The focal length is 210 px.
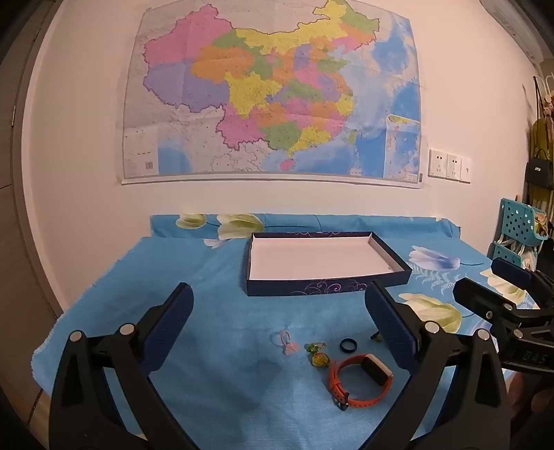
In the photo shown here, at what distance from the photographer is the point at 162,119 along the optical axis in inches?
18.72

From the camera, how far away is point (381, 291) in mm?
90

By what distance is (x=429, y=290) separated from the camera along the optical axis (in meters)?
0.313

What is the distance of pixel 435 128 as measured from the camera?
1.627ft

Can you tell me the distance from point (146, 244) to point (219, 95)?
0.419 m

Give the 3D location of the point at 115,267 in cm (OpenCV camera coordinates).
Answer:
(-33.8, 8.9, 34.7)

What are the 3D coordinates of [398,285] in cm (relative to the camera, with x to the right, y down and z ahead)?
(22.7, 11.3, 34.1)

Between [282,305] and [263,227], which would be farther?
[263,227]

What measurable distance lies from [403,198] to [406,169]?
9.1 cm

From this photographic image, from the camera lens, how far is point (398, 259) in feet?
1.250

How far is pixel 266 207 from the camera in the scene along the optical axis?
571 mm

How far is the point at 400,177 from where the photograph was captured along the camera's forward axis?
1.809 ft

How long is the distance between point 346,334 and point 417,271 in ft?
0.819

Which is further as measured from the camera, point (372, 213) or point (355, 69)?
point (372, 213)

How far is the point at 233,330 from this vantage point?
0.254 meters

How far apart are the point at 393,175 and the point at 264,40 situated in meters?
0.529

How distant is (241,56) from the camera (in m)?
0.425

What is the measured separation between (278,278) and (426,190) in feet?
1.839

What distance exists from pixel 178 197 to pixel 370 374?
58.7 cm

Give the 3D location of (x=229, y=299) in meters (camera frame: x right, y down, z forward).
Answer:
(-0.073, 0.116, 0.314)

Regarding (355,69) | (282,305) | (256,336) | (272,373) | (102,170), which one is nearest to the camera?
(272,373)

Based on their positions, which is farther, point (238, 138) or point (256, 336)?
point (238, 138)

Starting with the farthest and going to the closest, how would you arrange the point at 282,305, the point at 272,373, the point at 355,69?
the point at 355,69 → the point at 282,305 → the point at 272,373
